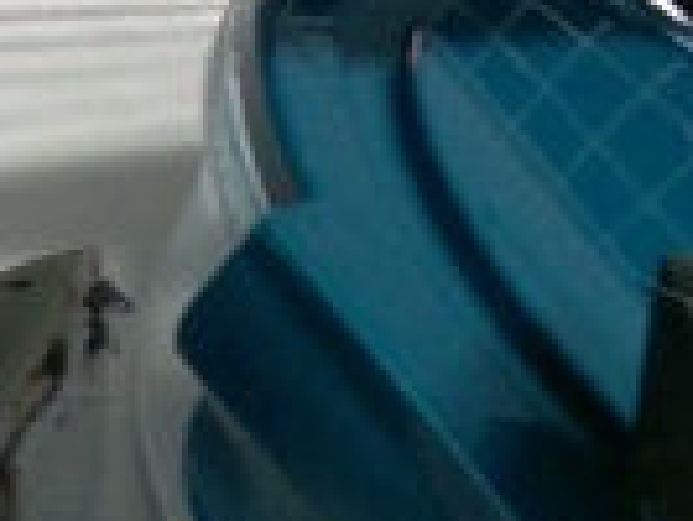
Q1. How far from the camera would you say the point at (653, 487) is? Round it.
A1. 0.09 meters, roughly.

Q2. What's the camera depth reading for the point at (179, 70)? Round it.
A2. The camera is 0.24 meters from the point at (179, 70).

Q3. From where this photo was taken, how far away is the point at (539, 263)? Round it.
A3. Close to 0.11 meters.

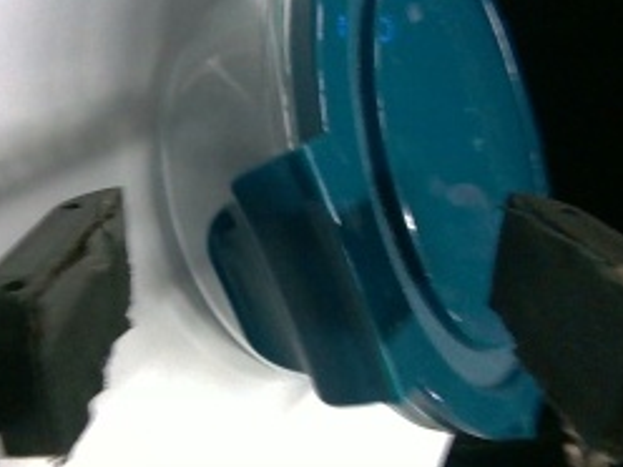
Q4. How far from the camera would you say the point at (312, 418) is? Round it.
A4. 0.19 meters, roughly.

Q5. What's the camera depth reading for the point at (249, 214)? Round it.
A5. The camera is 0.09 meters from the point at (249, 214).

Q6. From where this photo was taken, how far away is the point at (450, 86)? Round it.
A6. Close to 0.15 meters.

